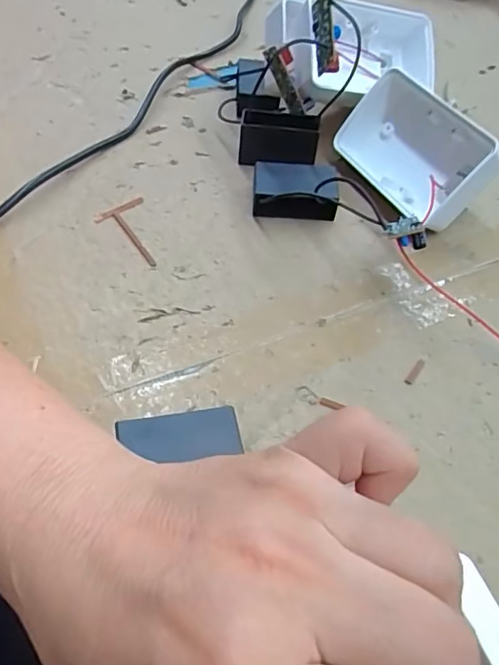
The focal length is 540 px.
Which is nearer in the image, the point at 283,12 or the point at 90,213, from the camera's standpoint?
the point at 90,213

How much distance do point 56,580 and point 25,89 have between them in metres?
0.372

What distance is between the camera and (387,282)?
289 mm

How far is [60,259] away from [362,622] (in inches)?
9.13

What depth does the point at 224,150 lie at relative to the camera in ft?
1.158

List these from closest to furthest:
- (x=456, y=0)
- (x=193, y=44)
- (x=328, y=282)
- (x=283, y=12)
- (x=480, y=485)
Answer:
1. (x=480, y=485)
2. (x=328, y=282)
3. (x=283, y=12)
4. (x=193, y=44)
5. (x=456, y=0)

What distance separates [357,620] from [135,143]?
31.9 centimetres

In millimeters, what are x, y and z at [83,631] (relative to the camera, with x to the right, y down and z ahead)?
(-38, 69, 120)

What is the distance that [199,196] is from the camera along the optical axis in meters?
0.324

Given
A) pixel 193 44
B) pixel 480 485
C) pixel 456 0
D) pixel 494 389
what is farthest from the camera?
pixel 456 0

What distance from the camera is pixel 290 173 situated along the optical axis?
317mm

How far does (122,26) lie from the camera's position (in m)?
0.446

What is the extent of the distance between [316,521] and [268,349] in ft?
0.444

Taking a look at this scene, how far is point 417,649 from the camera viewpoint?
0.113m

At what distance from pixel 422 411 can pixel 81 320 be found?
16.6cm

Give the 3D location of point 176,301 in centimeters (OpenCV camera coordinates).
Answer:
(-3.7, -1.6, 27.0)

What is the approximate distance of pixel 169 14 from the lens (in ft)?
1.552

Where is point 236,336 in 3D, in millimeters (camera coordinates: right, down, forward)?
(-7, 2, 262)

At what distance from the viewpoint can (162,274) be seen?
0.924 ft

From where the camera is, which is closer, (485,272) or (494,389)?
(494,389)

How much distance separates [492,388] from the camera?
253mm

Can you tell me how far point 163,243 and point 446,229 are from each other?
0.162m

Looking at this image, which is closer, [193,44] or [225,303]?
[225,303]
